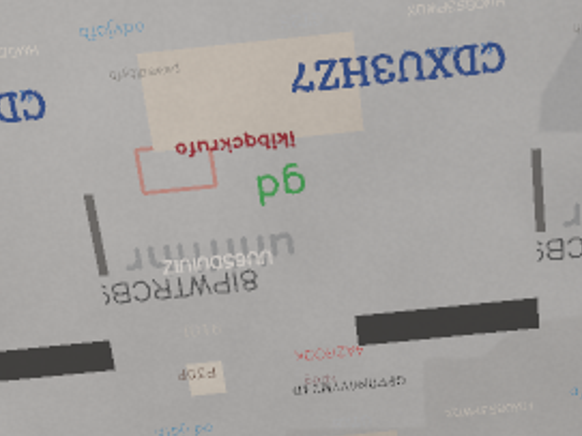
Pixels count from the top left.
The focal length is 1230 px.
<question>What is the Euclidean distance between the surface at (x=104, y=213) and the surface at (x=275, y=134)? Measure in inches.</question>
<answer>~1.2 in</answer>
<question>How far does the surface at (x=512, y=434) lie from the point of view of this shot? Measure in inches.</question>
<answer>~8.5 in</answer>
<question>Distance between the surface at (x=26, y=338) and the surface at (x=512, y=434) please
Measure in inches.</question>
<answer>~3.3 in</answer>
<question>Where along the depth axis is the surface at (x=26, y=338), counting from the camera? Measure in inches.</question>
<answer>~8.3 in</answer>
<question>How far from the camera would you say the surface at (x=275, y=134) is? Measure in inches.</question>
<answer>~7.7 in</answer>
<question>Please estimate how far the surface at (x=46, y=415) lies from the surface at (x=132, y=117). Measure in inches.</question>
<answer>~2.2 in</answer>
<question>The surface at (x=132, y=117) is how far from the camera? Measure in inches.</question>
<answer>~7.7 in</answer>
